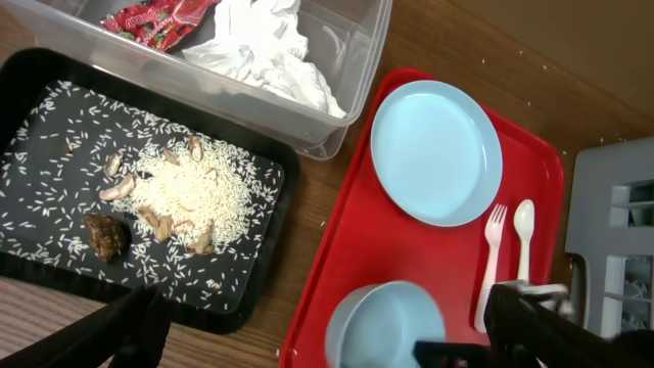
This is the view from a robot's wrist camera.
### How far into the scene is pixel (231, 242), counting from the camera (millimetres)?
338

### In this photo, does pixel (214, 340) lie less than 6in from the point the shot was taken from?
no

